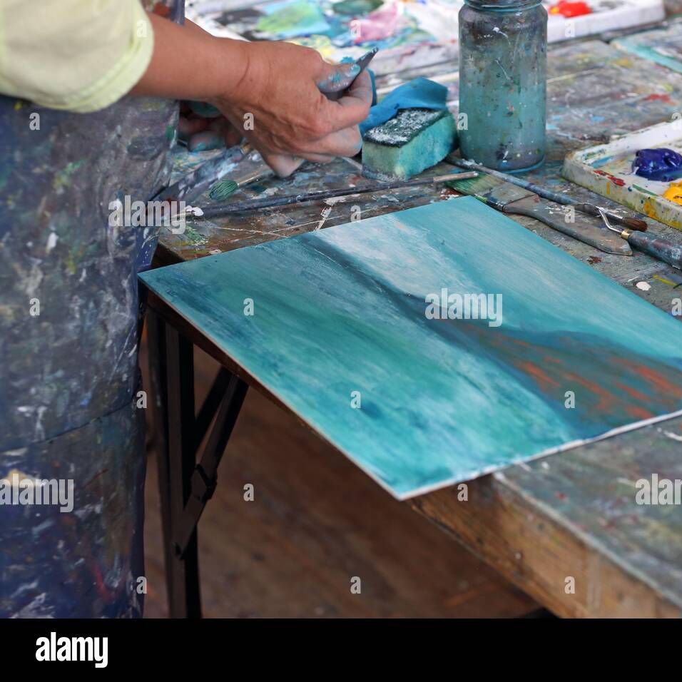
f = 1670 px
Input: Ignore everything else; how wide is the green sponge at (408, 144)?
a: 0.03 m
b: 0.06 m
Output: b
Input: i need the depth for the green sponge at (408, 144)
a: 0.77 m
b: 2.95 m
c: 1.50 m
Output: c
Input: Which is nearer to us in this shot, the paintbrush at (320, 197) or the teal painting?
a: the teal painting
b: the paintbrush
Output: a
